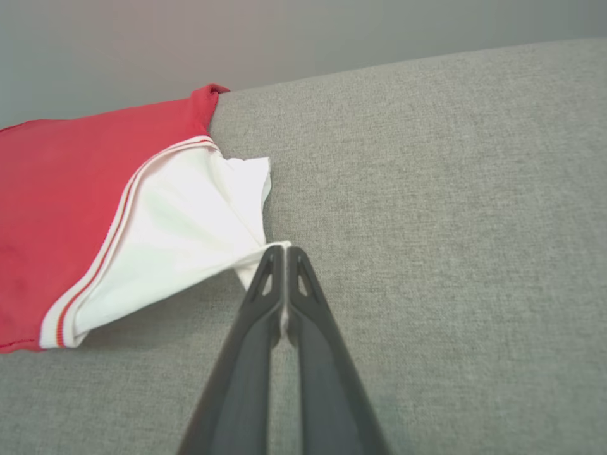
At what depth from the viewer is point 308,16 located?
397mm

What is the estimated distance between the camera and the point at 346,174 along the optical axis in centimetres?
19.3

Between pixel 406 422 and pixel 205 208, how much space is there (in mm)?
134

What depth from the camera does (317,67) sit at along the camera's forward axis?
0.463m

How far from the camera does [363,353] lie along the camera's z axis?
144 millimetres

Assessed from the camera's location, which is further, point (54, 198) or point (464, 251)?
point (54, 198)

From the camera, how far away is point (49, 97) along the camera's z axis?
1.664 ft

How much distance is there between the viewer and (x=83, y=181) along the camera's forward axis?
0.211 m

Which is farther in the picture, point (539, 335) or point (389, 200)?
point (389, 200)

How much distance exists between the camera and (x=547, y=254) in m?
0.156

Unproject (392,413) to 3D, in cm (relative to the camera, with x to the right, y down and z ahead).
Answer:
(3.7, 7.8, 13.2)

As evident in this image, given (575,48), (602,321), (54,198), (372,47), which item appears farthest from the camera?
(372,47)

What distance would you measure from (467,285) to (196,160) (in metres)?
0.158

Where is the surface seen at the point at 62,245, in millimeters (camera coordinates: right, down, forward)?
(-154, 12, 183)

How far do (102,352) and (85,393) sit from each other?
2.1 centimetres

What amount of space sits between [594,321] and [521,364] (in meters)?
0.039

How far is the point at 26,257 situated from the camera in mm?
182

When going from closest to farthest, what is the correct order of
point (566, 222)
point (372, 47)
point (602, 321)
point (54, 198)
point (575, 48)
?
point (602, 321)
point (566, 222)
point (54, 198)
point (575, 48)
point (372, 47)

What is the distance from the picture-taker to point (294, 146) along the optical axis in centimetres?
21.2

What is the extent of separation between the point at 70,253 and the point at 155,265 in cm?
7.6

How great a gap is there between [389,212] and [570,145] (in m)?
0.111

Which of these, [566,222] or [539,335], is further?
[566,222]

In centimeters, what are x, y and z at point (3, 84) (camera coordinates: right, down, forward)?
(-53.2, -25.5, 48.2)
